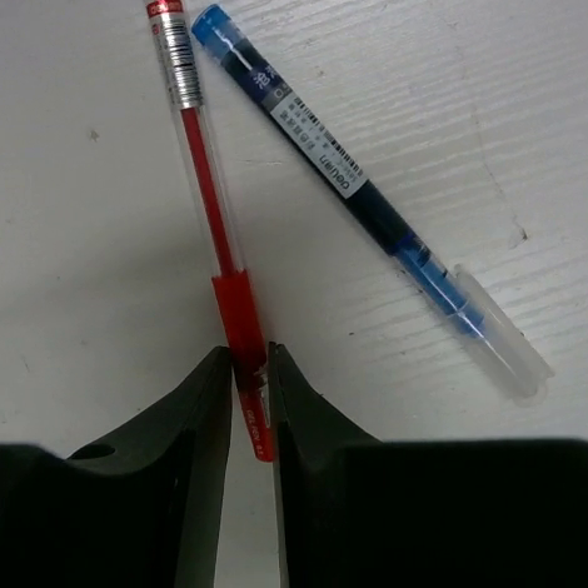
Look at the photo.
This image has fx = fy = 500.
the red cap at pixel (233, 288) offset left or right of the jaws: Left by 5 millimeters.
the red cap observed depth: 144 millimeters.
